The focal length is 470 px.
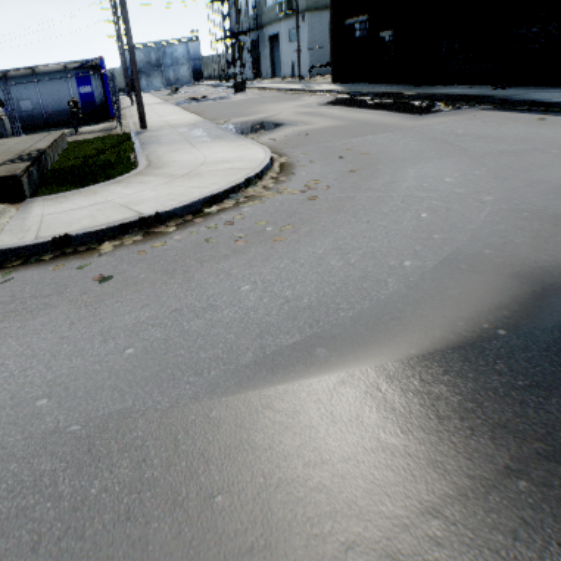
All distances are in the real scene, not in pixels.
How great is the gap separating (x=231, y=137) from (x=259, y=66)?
132ft

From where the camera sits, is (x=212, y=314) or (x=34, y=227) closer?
(x=212, y=314)

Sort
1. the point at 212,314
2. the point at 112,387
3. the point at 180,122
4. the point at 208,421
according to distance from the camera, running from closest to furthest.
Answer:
the point at 208,421
the point at 112,387
the point at 212,314
the point at 180,122

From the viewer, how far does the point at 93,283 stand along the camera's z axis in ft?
16.6

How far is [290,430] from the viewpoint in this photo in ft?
9.45

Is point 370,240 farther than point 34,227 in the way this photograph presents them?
No

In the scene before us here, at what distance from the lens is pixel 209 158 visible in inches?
412

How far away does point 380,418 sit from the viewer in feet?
9.72

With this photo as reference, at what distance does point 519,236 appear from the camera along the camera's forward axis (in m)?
5.51

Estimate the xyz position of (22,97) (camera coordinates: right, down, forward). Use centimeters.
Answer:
(-1306, -927, 2223)

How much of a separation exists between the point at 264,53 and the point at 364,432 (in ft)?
173

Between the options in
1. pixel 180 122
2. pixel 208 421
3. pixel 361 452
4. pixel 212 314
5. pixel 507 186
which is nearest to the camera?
pixel 361 452

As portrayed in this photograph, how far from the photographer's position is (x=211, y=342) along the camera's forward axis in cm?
382

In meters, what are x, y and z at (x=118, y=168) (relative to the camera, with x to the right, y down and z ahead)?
(-3.83, -2.63, 10.62)

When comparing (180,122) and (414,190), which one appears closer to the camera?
(414,190)

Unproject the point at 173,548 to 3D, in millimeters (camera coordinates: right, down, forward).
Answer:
(-518, 1272, 2175)

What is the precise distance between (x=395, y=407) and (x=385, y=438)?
0.95 ft

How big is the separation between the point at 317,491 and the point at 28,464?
1709mm

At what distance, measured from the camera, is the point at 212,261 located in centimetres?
542

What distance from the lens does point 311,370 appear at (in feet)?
11.3

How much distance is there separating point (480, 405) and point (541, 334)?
3.34ft

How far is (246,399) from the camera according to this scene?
3.15 metres

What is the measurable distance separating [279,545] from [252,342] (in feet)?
5.82
